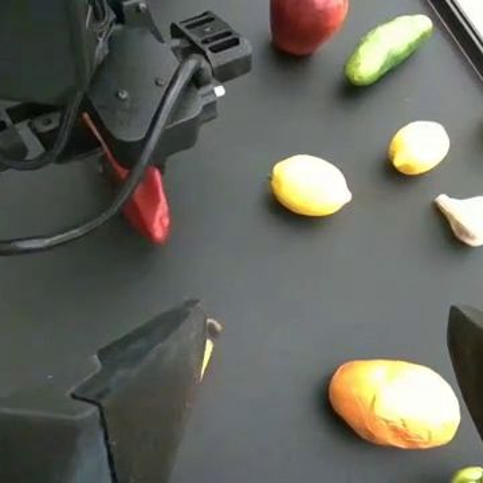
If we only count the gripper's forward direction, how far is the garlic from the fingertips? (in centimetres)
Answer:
30.0
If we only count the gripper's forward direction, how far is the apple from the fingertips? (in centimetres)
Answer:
38.6
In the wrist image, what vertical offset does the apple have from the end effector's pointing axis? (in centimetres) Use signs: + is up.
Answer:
11.3
